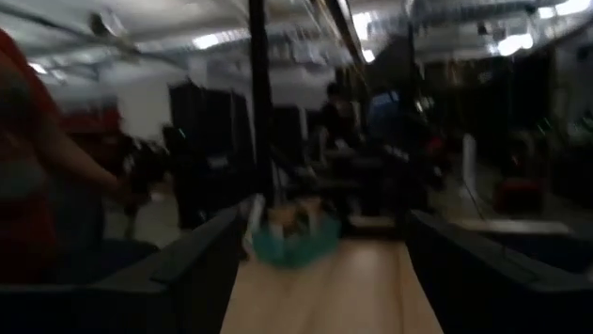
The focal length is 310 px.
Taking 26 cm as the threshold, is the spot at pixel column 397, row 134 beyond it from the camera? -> Yes.
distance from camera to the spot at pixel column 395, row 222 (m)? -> ~0.768 m.
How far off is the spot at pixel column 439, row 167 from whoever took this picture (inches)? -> ~22.0 in.
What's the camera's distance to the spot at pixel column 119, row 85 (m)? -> ~4.746 m.
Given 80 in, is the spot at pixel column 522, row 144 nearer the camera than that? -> No.
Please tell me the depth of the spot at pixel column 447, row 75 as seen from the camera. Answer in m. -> ~4.923 m.
